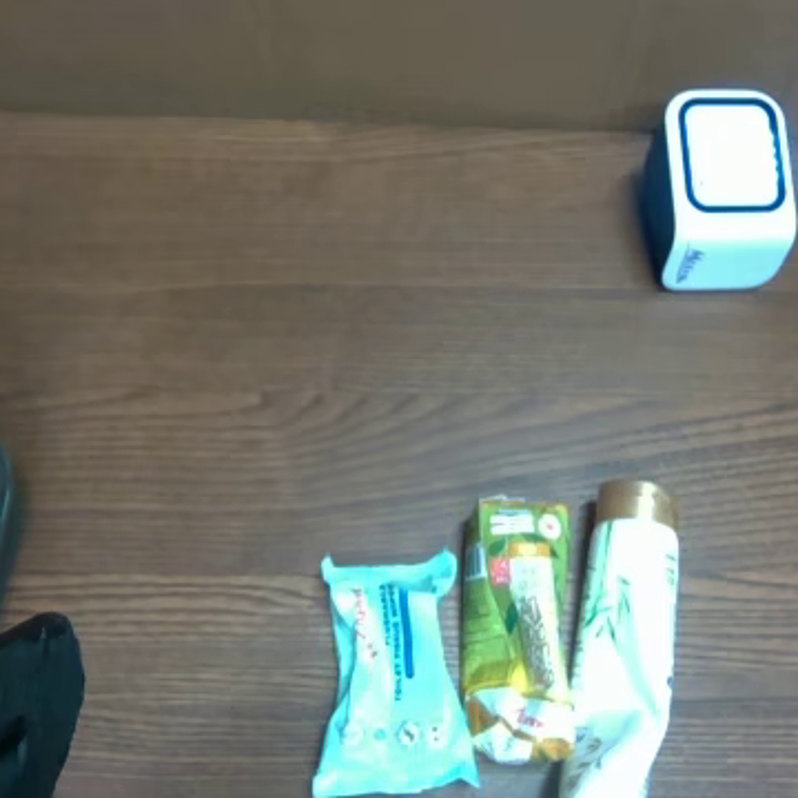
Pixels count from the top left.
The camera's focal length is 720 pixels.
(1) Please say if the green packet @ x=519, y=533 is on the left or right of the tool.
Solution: right
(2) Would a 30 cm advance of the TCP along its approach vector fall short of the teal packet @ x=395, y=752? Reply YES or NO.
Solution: NO
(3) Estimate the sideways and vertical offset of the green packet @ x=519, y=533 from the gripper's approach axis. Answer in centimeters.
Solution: right by 4.0 cm, then down by 16.9 cm
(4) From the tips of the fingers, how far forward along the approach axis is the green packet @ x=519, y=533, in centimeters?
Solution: roughly 25.5 cm
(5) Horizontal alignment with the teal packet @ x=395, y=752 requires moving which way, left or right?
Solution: left
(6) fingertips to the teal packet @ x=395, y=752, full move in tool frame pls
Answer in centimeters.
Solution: left by 2.6 cm, then down by 25.0 cm, then forward by 17.9 cm
